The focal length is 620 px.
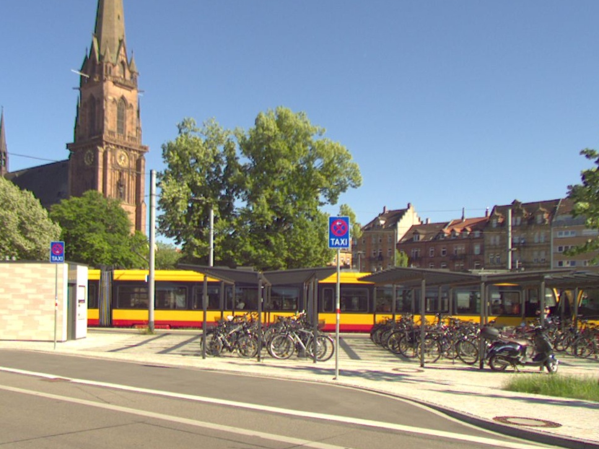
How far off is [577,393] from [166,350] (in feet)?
42.3

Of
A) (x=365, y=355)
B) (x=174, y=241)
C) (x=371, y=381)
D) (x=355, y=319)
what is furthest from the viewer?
(x=174, y=241)

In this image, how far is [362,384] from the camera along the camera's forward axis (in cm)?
1178

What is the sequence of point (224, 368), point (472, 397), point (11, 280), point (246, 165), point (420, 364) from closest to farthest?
point (472, 397) < point (224, 368) < point (420, 364) < point (11, 280) < point (246, 165)

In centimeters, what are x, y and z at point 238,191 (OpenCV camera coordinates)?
(-662, -350, 6632)

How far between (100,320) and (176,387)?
22.9 metres

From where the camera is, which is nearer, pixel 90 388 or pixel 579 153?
pixel 90 388

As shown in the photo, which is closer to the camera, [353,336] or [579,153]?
[579,153]

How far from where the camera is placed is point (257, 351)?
16465 millimetres

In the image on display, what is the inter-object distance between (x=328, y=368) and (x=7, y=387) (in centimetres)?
818

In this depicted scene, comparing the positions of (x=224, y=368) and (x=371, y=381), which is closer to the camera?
(x=371, y=381)

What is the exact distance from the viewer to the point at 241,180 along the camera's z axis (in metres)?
60.7

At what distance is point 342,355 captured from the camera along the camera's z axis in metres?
19.4

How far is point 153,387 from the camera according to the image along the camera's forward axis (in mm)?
10947

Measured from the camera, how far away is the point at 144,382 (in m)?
11.6

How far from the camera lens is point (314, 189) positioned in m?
62.1

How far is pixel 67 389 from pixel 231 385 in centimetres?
299

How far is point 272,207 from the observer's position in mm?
62682

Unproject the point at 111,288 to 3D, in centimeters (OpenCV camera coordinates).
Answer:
(-1022, 337, 3255)

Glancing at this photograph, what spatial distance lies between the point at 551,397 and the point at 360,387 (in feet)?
10.9

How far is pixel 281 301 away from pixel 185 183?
33393 millimetres

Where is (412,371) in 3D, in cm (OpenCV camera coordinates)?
(278, 356, 1564)

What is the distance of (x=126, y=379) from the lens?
11825mm
